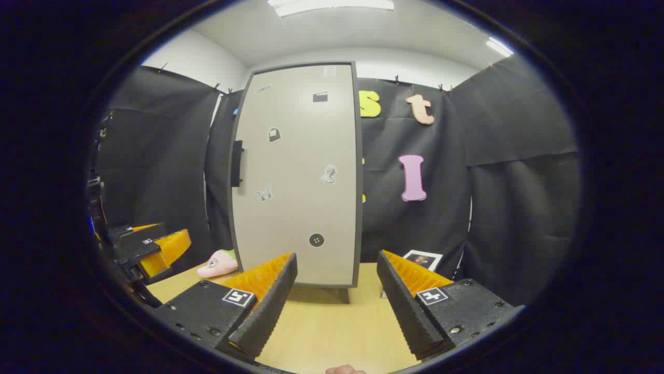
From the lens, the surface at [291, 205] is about 43 centimeters away.
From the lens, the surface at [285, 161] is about 43 centimeters away.
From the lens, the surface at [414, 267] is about 10 centimeters away.
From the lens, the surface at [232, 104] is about 100 centimeters away.
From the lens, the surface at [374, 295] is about 49 centimeters away.
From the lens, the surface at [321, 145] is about 42 centimeters away.
